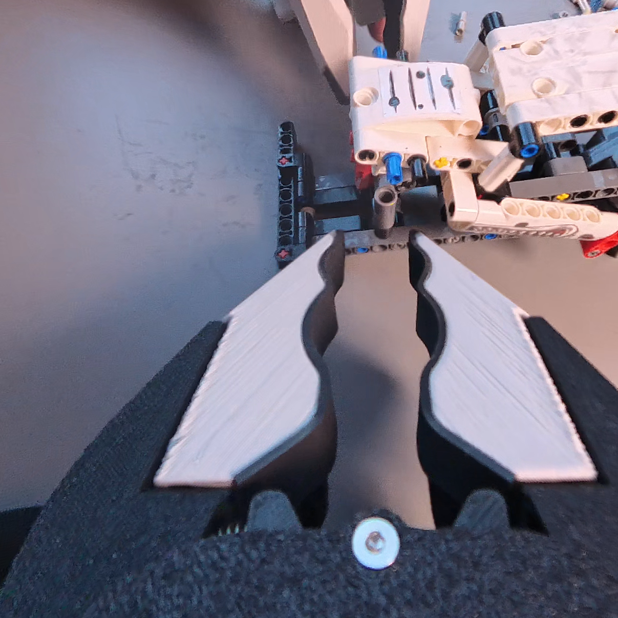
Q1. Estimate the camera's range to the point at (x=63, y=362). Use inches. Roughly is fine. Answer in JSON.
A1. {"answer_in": 7}

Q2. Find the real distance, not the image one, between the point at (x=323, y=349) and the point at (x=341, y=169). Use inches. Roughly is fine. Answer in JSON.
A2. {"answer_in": 5}

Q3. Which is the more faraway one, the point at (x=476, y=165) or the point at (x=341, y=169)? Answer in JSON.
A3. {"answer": "point at (x=341, y=169)"}

